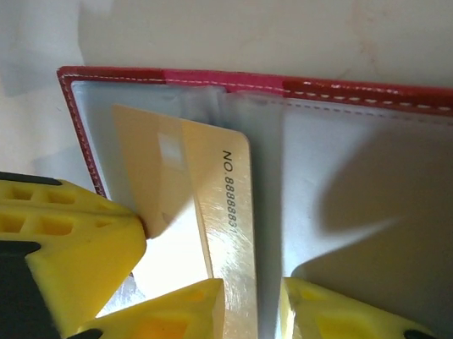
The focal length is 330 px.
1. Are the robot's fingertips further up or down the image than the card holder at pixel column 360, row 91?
In the image, the robot's fingertips appear further down.
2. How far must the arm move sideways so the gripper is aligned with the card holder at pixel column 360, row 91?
20 mm right, more or less.
